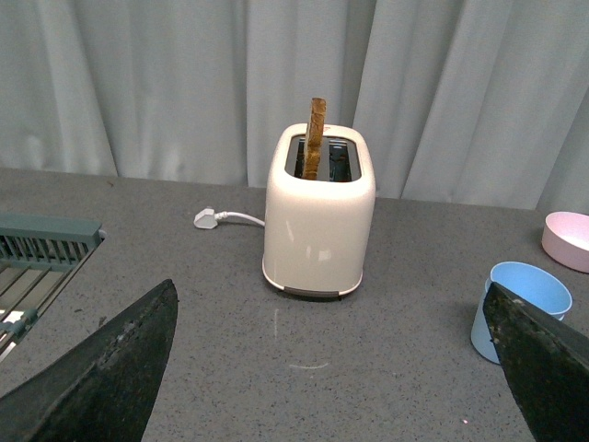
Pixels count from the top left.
the grey rack seen at <37, 262> depth value = 596 millimetres
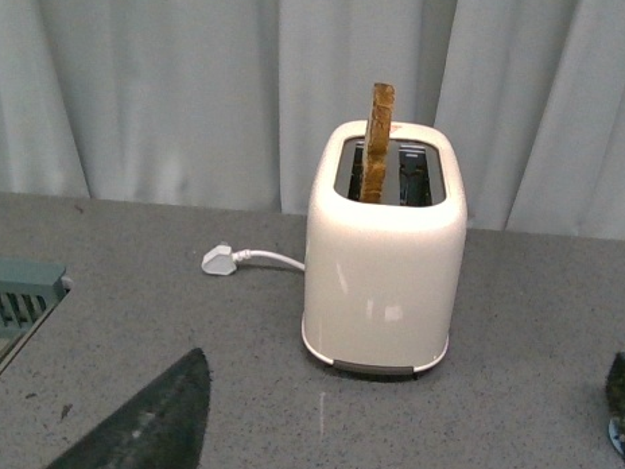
pixel <400, 166> depth value = 523 millimetres
